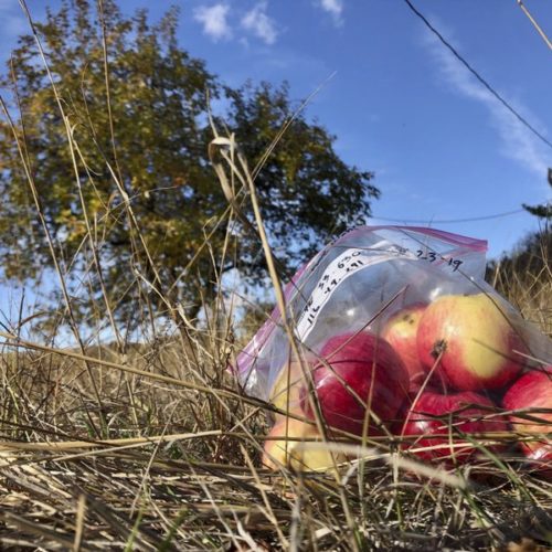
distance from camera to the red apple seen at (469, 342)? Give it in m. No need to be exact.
0.59
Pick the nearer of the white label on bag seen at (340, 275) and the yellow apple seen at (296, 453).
yellow apple
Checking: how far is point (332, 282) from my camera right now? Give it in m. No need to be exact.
0.68
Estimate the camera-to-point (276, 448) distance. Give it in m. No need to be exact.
0.57
